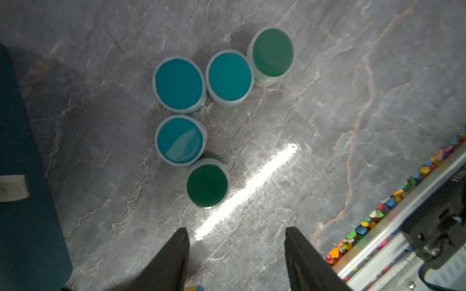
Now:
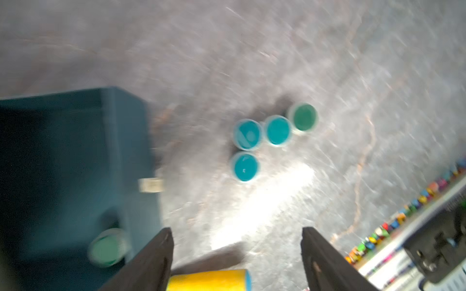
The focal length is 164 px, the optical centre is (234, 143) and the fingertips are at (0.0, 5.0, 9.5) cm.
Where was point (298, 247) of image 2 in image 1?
[276, 246]
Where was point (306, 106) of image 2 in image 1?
[276, 33]
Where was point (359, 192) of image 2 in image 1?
[351, 167]
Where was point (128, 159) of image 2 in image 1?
out of view
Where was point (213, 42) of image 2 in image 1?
out of view
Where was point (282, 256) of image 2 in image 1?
[252, 259]
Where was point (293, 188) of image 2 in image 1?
[264, 168]
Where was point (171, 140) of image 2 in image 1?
[63, 105]
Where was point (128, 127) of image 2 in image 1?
out of view
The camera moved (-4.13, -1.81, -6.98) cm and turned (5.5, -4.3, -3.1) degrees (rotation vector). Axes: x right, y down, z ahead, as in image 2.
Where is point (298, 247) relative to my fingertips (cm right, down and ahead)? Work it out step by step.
Same point in image 1: (276, 246)
Lens distortion: small
Without the rotation = (276, 246) rotated by (-5.5, 4.3, 3.1) degrees = (286, 275)
Disparity in y = 275 − 247 = 28 px
Pixels from centre = 275 − 143 = 132 px
Depth = (focal length × move down − pixels from centre × move ahead) ÷ disparity = (164 × (-1.81) − 132 × (-6.98)) ÷ 28 = (-296.84 − (-921.36)) ÷ 28 = 624.52 ÷ 28 = 22.3 cm
Right of the camera ≈ 8.8 cm
Down from the camera ≈ 13.3 cm
From the fingertips = (right, down, depth) − fingertips = (8.8, 13.3, 22.3) − (0.0, 5.0, 9.5) = (8.8, 8.3, 12.8) cm
Between the fingers? no
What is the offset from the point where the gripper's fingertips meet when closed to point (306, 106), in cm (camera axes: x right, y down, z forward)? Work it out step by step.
Same point in image 1: (276, 33)
Lens distortion: small
Without the rotation = (276, 33) rotated by (-5.5, 4.3, 3.1) degrees = (292, 55)
Disparity in y = 55 − 106 = -51 px
Pixels from centre = 55 − 143 = -88 px
Depth = (focal length × move down − pixels from centre × move ahead) ÷ disparity = (164 × (-1.81) − (-88) × (-6.98)) ÷ (-51) = (-296.84 − 614.24) ÷ (-51) = -911.08 ÷ (-51) = 17.9 cm
Right of the camera ≈ 7.9 cm
Down from the camera ≈ -3.8 cm
From the fingertips = (right, down, depth) − fingertips = (7.9, -3.8, 17.9) − (0.0, 5.0, 9.5) = (7.9, -8.8, 8.4) cm
Between the fingers? no
